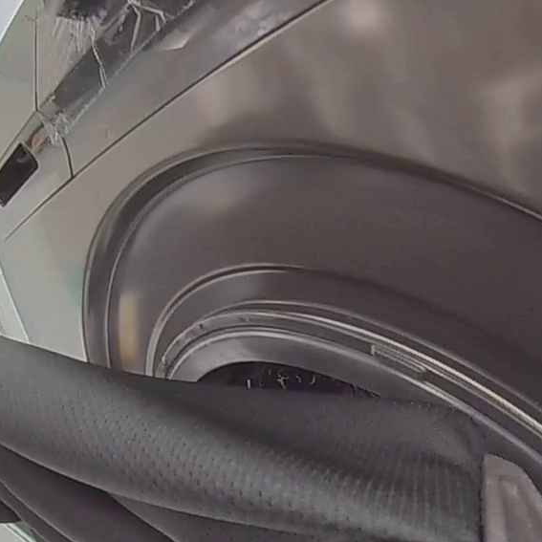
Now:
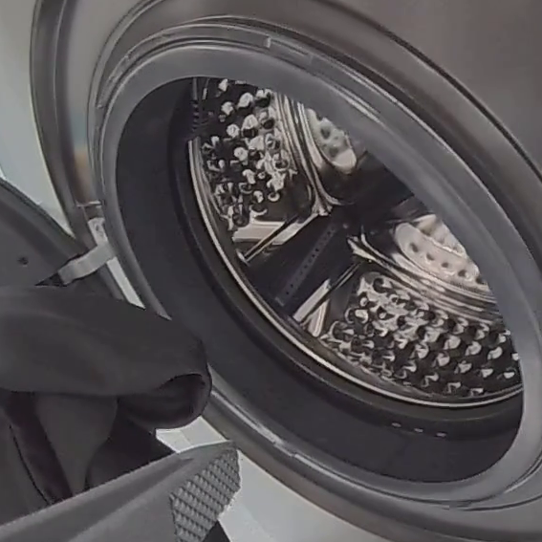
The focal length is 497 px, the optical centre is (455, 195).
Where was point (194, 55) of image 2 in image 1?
[276, 343]
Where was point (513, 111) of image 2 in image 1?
out of view
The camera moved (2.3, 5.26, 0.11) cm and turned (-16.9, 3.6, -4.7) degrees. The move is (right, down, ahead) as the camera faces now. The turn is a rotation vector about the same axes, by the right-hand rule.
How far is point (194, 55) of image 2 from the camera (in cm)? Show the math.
In image 1: (276, 343)
Lens distortion: too large to triangulate
Estimated depth ≈ 18.6 cm
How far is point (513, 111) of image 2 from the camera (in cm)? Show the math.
In image 1: out of view, so can't triangulate
Estimated depth ≈ 14.9 cm
